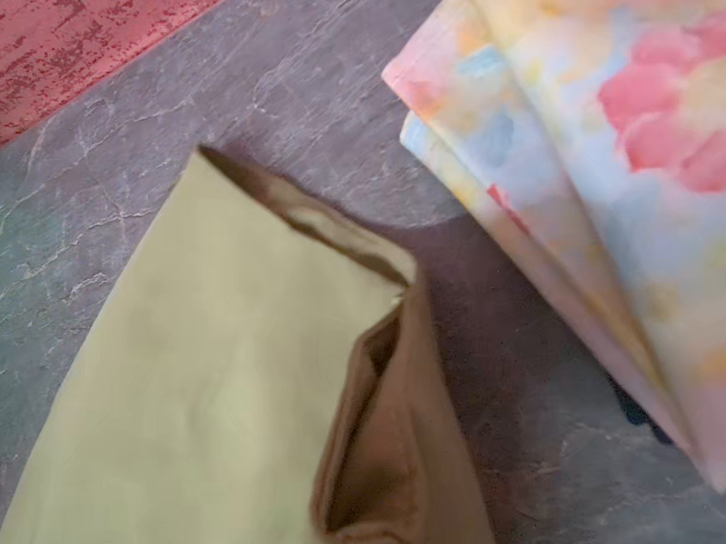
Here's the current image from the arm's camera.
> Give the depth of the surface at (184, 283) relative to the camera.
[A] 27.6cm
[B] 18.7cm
A
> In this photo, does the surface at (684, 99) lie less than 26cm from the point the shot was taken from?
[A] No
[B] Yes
B
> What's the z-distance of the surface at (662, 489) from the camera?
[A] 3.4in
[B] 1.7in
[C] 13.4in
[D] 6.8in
D
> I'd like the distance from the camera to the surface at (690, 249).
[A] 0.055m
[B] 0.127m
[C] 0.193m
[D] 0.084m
B
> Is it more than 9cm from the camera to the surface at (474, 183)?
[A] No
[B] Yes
B
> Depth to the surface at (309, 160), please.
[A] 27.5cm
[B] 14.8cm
A
